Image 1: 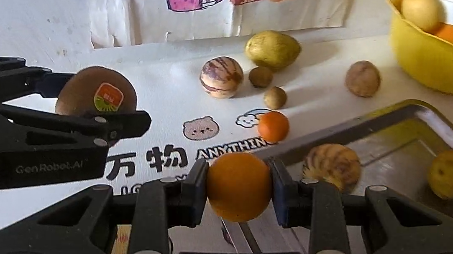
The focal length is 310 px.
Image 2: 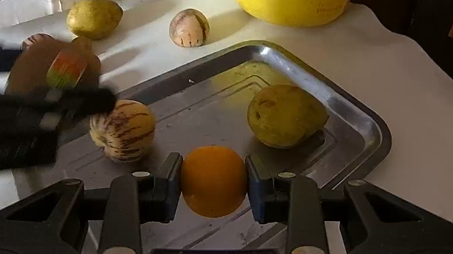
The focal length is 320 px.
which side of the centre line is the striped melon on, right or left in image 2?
left

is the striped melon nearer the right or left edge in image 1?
right

